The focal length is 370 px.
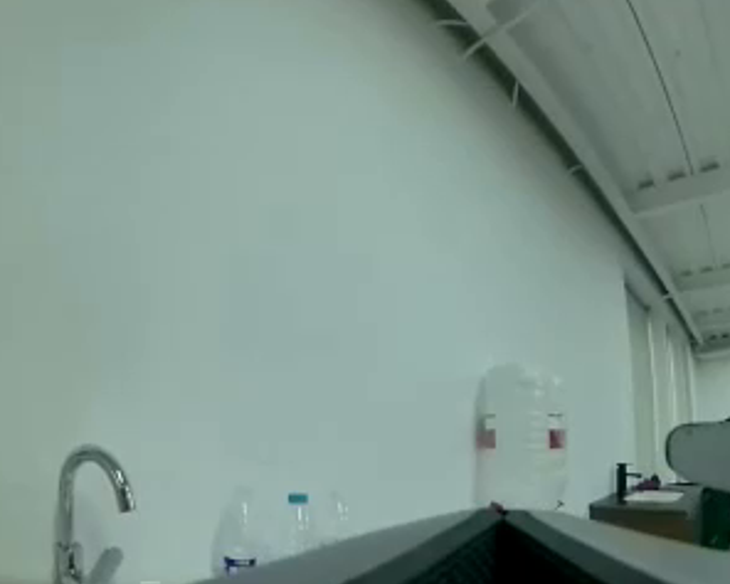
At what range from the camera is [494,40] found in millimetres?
1409

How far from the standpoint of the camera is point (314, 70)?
976 millimetres

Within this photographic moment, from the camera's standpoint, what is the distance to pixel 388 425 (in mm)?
872

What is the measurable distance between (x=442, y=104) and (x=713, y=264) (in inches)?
140.28

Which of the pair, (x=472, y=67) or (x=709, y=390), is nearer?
(x=472, y=67)

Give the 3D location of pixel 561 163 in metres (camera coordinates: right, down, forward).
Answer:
(1.117, -0.803, 1.957)

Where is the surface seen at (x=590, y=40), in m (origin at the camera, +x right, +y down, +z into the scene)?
(0.982, -1.272, 1.401)

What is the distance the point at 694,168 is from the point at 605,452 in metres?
2.04

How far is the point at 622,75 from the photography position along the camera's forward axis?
149.5 centimetres

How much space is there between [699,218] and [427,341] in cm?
289.3

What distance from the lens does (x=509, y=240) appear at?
1.39 metres

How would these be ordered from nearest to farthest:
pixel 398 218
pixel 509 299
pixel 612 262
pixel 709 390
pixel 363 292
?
pixel 363 292, pixel 398 218, pixel 509 299, pixel 612 262, pixel 709 390

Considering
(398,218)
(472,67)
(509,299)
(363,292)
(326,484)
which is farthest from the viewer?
(472,67)

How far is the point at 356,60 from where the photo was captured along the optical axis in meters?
1.08

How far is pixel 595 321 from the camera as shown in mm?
1797

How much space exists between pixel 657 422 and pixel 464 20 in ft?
12.45

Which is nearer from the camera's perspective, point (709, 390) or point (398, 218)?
point (398, 218)

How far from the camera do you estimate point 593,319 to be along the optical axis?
1776 millimetres

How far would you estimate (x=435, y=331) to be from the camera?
40.75 inches

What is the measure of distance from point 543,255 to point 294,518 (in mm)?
1454

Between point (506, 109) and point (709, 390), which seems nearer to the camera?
point (506, 109)

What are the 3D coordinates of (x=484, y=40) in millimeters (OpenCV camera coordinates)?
(443, -1118, 1424)

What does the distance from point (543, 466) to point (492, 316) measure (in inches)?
20.97
